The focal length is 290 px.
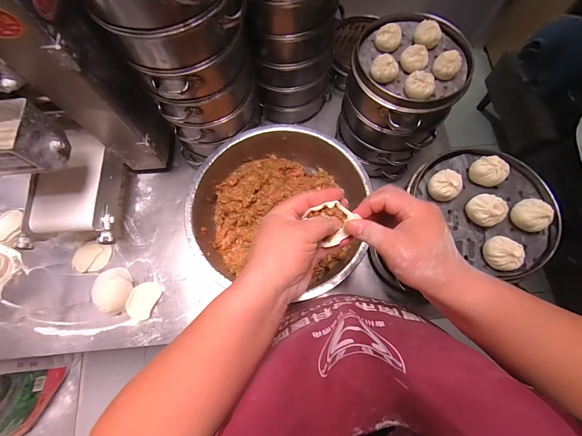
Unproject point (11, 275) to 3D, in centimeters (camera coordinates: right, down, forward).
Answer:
(-61.1, 12.6, 63.0)

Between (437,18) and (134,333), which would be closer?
(437,18)

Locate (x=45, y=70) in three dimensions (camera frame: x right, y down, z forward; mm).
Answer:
(-363, -219, 427)

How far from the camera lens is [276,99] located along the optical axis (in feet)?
2.21

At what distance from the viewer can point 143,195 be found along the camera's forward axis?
685 millimetres

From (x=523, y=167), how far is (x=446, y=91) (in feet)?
0.54

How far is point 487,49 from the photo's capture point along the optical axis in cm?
188.9

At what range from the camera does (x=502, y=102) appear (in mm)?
1557

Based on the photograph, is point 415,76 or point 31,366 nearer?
point 415,76

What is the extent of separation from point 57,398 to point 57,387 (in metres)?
0.07

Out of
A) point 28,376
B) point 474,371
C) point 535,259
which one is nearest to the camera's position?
point 474,371

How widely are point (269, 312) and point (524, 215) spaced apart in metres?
0.35

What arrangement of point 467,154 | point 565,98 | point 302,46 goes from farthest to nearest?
point 565,98, point 302,46, point 467,154

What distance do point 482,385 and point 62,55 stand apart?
586mm

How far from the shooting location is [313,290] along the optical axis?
50.9cm

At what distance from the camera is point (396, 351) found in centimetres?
26.8

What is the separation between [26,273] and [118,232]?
21.7 cm

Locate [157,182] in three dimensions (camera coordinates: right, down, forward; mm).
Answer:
(-323, -85, 695)

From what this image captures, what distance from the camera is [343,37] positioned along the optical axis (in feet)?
2.48

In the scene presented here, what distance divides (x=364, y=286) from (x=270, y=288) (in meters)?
0.39

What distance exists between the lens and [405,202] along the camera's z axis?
278 millimetres

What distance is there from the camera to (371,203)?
0.961 ft

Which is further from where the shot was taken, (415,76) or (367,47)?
(367,47)
